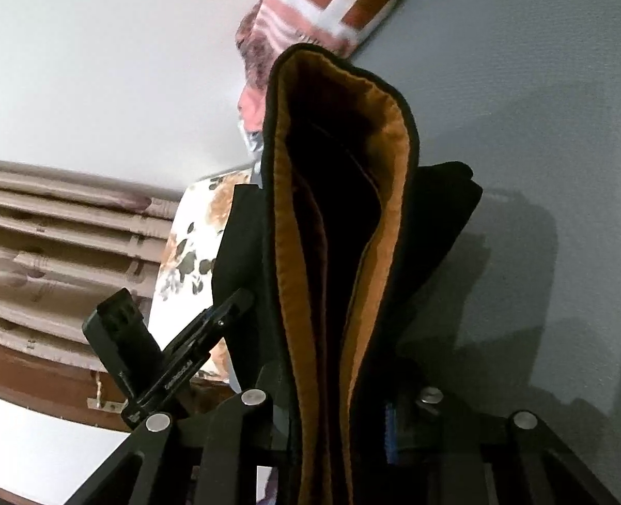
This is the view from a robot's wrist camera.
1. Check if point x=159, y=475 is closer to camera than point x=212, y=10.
yes
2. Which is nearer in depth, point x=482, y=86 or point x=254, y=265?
point x=482, y=86
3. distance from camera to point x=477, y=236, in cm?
15cm
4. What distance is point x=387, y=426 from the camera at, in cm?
7cm
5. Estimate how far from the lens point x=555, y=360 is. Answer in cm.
10cm
